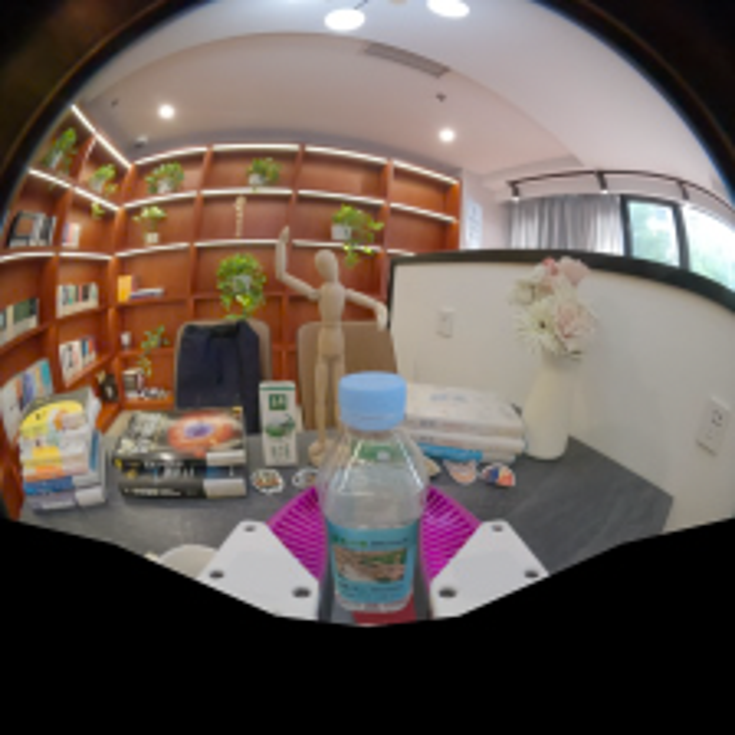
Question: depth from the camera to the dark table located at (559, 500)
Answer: About 33.6 cm.

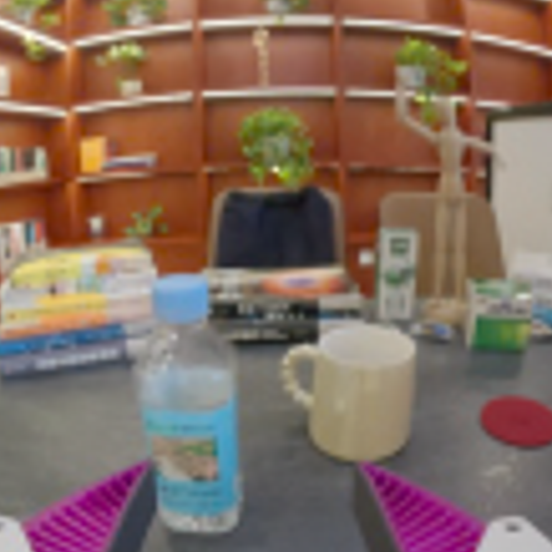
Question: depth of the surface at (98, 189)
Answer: About 269.4 cm.

